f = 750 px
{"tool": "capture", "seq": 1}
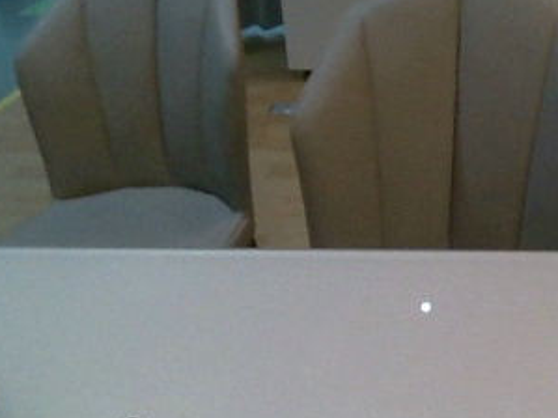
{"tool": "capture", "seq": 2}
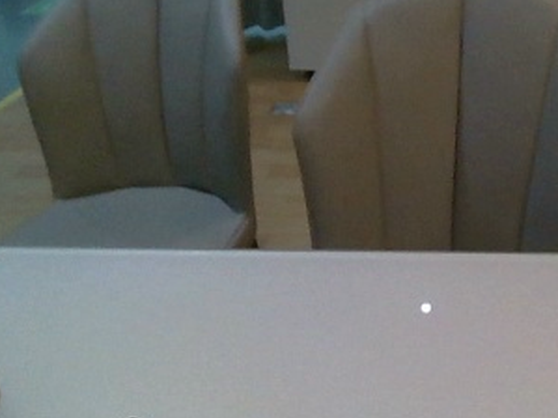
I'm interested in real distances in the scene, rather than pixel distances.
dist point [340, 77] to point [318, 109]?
5.4 cm
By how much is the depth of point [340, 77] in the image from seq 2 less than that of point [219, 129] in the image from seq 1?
37.1 cm
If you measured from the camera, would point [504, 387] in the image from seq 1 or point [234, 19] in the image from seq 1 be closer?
point [504, 387] in the image from seq 1
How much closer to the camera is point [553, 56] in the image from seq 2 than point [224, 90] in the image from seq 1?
35.5 cm
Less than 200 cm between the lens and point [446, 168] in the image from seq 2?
yes
